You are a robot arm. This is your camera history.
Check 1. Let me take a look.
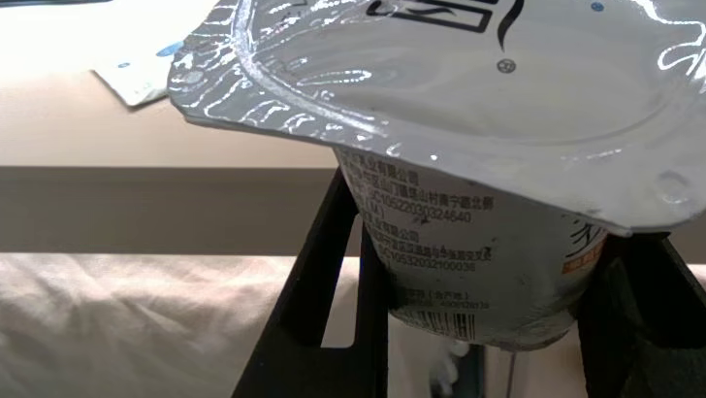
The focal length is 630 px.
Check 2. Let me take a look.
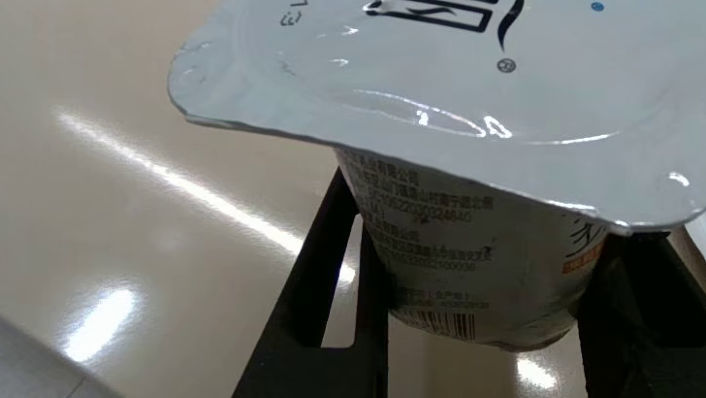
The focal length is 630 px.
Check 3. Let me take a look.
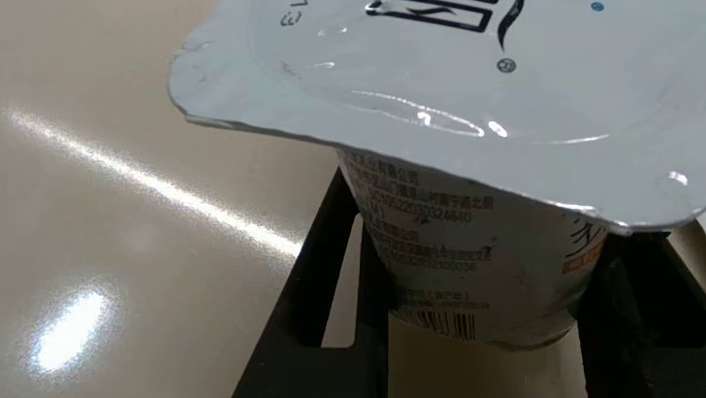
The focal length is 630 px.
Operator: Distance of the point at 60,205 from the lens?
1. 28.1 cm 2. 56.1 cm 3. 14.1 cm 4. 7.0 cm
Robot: 3
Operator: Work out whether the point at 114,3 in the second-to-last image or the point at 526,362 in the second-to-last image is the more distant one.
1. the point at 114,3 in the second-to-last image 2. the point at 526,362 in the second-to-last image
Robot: 1
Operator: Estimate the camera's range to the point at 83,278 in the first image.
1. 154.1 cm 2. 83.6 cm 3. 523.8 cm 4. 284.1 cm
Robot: 2
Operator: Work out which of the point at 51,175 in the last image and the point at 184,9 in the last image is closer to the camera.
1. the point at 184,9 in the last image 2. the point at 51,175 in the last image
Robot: 2
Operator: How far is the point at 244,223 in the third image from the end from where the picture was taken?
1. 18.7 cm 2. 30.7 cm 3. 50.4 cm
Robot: 3
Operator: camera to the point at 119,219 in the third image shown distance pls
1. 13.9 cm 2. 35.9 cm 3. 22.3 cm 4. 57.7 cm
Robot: 1
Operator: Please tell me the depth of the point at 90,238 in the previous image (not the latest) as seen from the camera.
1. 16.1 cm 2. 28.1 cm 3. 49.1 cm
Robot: 1
